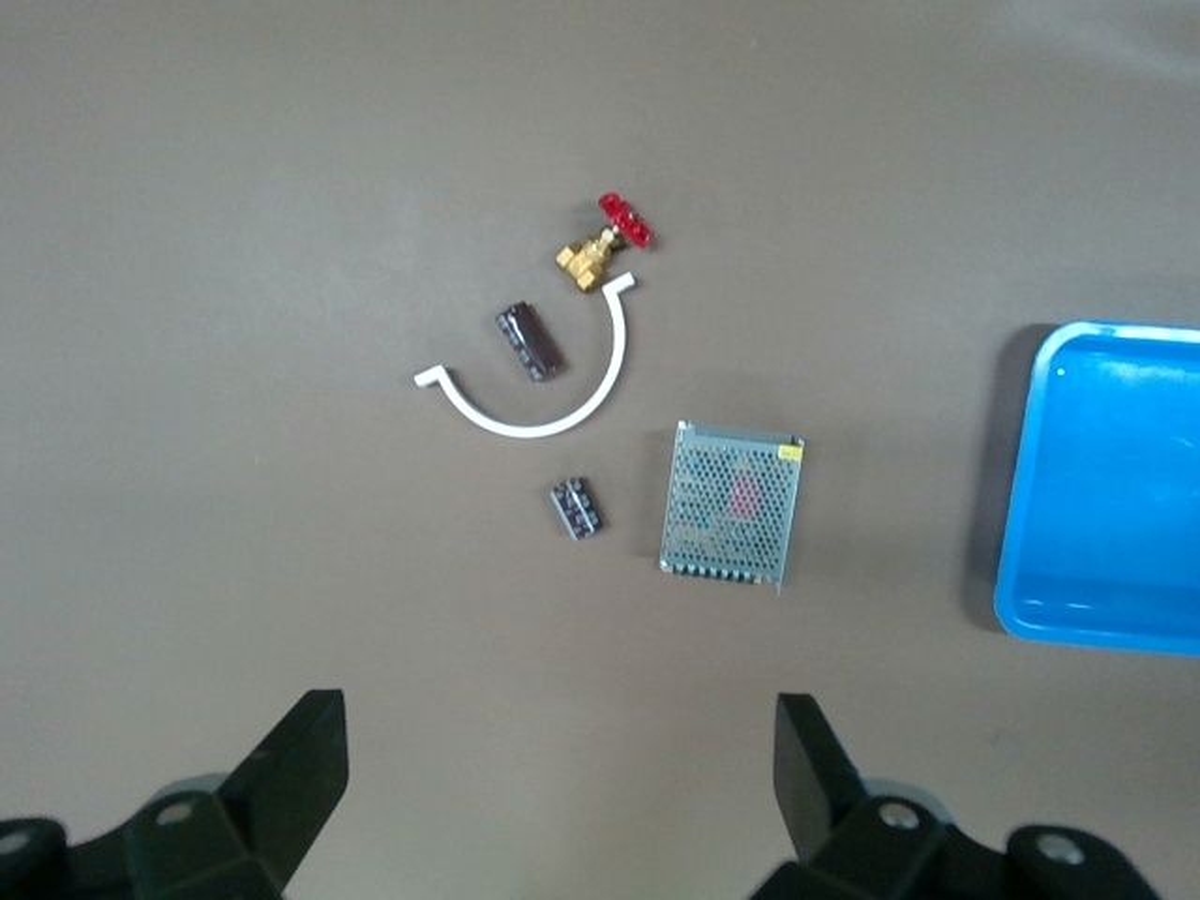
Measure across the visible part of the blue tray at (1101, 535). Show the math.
Physical size ≈ 26.2 cm
Opposite edges: (1095, 645), (1117, 323)
Apparent size = √((1117 - 1095)² + (645 - 323)²) = 323 px
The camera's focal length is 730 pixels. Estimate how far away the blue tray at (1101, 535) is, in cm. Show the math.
Depth = focal length × physical size / apparent size = 730 × 26.2 / 323 = 59.2 cm
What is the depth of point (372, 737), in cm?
67.4
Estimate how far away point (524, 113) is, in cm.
58.6
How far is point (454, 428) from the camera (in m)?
0.628
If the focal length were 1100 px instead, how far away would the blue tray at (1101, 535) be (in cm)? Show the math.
Depth = focal length × physical size / apparent size = 1100 × 26.2 / 323 = 89.2 cm
